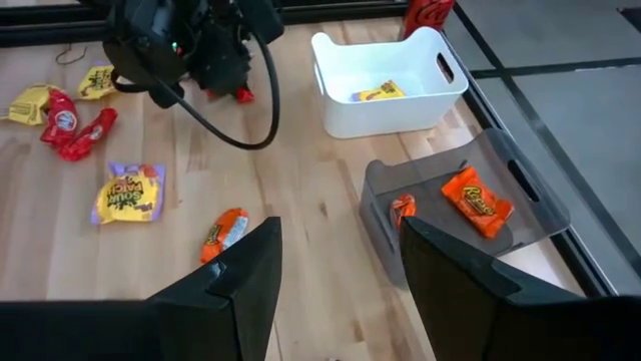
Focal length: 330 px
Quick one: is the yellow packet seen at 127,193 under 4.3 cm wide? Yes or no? no
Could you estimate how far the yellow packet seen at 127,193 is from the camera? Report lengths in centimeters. The depth is 37.9 cm.
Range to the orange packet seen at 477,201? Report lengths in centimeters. 40.5 cm.
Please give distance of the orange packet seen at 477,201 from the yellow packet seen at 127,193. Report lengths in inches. I get 16.6 in.
